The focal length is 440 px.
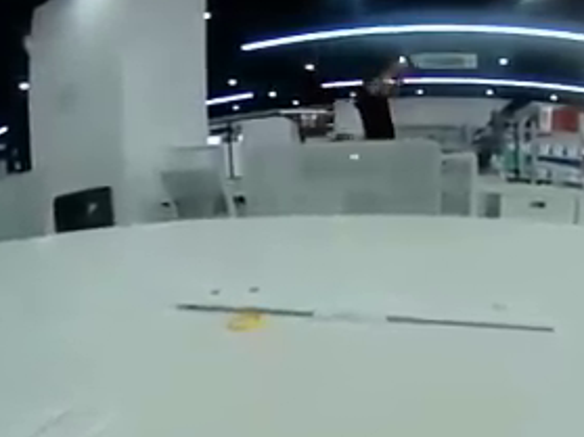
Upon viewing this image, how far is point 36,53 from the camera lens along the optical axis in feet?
8.164

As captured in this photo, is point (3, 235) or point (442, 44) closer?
point (3, 235)

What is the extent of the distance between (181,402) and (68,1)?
3.081 metres

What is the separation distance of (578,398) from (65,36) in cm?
305.1

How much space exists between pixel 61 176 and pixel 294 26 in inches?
107.42

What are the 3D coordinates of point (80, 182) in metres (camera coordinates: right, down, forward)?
(-1.262, -0.267, 2.438)

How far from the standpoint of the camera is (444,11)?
383.6 cm

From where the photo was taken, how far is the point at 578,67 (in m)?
4.612

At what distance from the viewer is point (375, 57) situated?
5047 millimetres

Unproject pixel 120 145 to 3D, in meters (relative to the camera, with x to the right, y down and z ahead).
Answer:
(-0.964, -0.449, 2.351)

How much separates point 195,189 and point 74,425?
7.448 ft

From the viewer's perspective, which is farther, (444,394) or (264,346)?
(264,346)

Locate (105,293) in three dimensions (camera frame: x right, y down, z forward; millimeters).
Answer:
(-186, 67, 406)

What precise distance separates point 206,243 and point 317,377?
439mm

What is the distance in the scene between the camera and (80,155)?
2424mm

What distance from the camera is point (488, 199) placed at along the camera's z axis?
2088mm

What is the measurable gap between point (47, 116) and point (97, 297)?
102.92 inches

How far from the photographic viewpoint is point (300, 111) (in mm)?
5098

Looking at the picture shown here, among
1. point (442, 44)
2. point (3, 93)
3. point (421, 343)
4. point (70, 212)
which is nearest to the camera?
point (421, 343)

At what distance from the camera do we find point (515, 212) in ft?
6.480

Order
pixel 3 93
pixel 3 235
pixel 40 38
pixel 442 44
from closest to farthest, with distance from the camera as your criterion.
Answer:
pixel 3 235
pixel 40 38
pixel 3 93
pixel 442 44

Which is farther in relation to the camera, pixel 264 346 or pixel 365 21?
pixel 365 21

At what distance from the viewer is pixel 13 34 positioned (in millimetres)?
3029
